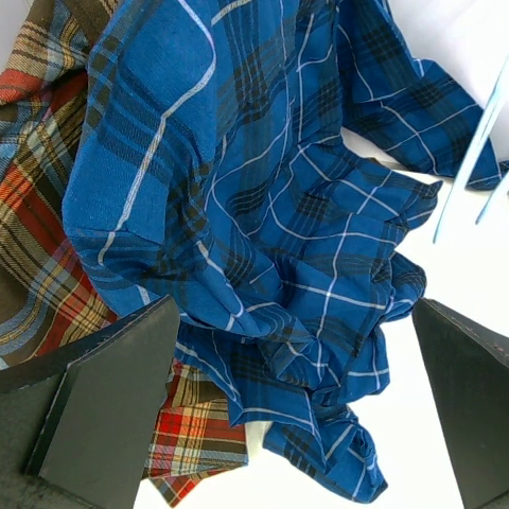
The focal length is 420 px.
[INFO] lateral correction for the shirt at (220,195): left
[INFO] TCP to the shirt at (220,195) along tool axis (mm): 198
